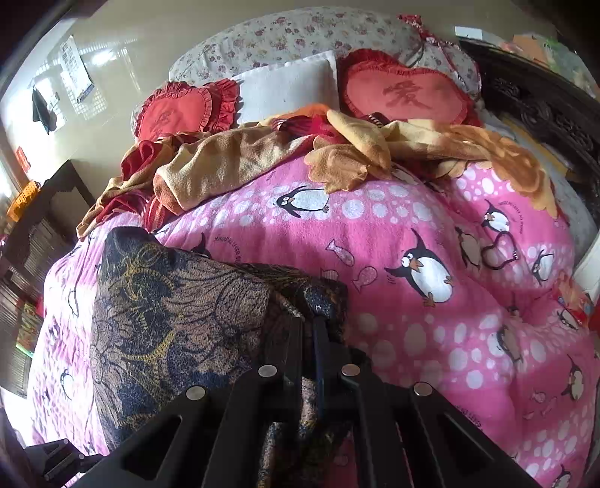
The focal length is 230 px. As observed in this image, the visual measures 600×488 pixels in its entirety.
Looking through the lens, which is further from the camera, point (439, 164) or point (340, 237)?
point (439, 164)

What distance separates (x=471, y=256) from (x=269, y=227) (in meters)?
0.21

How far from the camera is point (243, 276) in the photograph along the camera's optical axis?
131mm

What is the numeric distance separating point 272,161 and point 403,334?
0.766ft

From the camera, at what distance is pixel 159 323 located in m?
0.13

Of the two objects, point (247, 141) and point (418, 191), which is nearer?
point (418, 191)

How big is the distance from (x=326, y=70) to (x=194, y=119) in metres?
0.38

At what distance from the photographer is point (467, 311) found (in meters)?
0.14

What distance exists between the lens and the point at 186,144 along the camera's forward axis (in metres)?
0.28

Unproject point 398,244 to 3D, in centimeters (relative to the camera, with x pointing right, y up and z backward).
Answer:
(7.5, 1.7, -16.8)

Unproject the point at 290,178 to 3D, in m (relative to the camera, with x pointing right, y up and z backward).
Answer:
(-0.013, 0.097, -0.244)

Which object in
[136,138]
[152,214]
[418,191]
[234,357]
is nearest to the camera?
[234,357]

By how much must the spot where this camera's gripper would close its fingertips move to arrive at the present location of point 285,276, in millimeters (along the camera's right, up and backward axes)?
(-11, 31, -3)

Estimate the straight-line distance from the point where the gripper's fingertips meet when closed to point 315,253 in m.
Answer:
0.07

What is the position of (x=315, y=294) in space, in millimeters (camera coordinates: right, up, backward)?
(7, -15, -125)

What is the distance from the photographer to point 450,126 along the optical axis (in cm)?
25.3

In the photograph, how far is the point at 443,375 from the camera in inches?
5.21

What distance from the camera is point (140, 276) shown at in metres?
0.14

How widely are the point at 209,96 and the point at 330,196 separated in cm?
54.8

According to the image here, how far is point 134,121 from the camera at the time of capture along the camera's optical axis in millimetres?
586

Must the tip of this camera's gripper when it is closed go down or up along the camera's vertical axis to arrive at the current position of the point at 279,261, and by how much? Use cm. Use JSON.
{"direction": "up", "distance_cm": 4.0}

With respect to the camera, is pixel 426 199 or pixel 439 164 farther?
pixel 439 164

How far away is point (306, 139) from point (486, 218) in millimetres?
263

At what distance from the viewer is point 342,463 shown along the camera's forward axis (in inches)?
4.31

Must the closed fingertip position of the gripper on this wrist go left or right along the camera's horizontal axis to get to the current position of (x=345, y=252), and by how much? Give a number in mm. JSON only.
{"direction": "right", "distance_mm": 32}

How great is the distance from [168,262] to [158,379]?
8.3 centimetres

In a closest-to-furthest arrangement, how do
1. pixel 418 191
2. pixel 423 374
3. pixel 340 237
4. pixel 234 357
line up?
pixel 234 357
pixel 423 374
pixel 340 237
pixel 418 191
